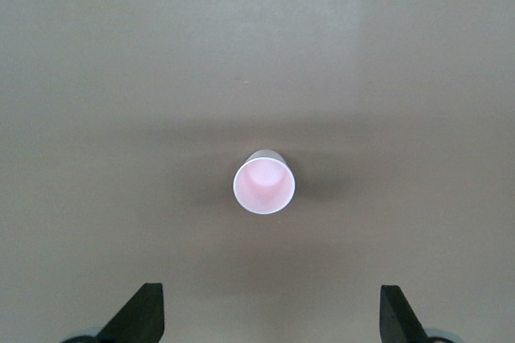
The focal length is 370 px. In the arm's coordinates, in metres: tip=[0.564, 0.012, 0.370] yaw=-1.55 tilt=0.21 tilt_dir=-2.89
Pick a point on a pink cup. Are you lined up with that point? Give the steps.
Pink cup: pixel (263, 183)
Going straight down, the gripper lands at: (276, 122)
Error right in the picture ≈ -0.022 m
Error up in the picture ≈ -0.089 m
Picture right, in the arm's axes = (cos(yaw), sin(yaw)) = (cos(-1.55), sin(-1.55)) = (0.021, -1.000)
Picture up, in the arm's axes = (-sin(yaw), cos(yaw)) = (1.000, 0.021)
Move = error right × picture right + error up × picture up = -0.022 × (0.021, -1.000) + (-0.089) × (1.000, 0.021) = (-0.089, 0.020) m
Goal = tip + move = (0.564, 0.012) + (-0.089, 0.020) = (0.475, 0.032) m
Length of the move = √((-0.089)² + 0.020²) = 0.091 m
Lined up (within 0.02 m)? 0.091 ≥ 0.02, so no
